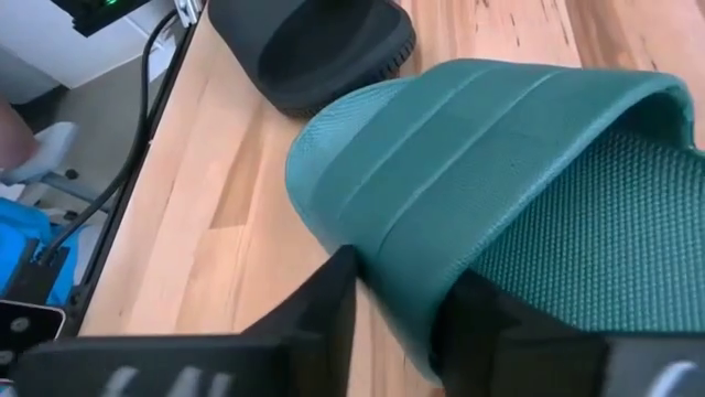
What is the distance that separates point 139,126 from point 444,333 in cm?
34.0

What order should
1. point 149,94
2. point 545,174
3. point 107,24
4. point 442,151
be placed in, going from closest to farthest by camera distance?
1. point 545,174
2. point 442,151
3. point 149,94
4. point 107,24

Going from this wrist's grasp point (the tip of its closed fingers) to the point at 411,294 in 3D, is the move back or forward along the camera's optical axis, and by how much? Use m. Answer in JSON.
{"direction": "back", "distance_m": 0.022}

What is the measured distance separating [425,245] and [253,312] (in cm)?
12.8

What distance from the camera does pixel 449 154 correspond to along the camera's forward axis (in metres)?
0.097

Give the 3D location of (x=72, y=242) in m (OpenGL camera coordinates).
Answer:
(-0.211, -0.031, -0.258)

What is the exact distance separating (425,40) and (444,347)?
0.183 m

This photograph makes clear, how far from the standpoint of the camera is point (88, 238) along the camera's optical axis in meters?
0.270

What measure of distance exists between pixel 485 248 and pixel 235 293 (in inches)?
6.09

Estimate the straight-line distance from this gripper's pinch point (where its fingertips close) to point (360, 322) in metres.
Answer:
0.058

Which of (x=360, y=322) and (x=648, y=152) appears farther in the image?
(x=360, y=322)

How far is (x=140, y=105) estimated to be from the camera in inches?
13.49

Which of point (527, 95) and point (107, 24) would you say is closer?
point (527, 95)

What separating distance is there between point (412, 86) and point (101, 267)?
263 mm

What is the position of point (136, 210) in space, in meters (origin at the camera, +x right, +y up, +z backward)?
(-0.172, -0.008, -0.271)

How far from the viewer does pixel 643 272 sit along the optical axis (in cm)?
9.4

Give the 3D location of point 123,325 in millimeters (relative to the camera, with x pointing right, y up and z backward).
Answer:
(-149, -80, -223)

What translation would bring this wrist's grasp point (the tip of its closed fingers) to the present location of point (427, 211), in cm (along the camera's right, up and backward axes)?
(0.7, 1.5, 1.8)

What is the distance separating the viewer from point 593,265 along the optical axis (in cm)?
9.8

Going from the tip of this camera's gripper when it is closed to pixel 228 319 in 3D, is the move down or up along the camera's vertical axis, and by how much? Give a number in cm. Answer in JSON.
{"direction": "down", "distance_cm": 4.5}

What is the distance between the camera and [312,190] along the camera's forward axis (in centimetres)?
13.0

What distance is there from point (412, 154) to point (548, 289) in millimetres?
54

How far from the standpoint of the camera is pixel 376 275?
0.319ft

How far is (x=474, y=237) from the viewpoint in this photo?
0.080m

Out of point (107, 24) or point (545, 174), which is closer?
point (545, 174)

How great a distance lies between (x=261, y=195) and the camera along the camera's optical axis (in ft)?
0.711

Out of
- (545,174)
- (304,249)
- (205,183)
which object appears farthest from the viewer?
(205,183)
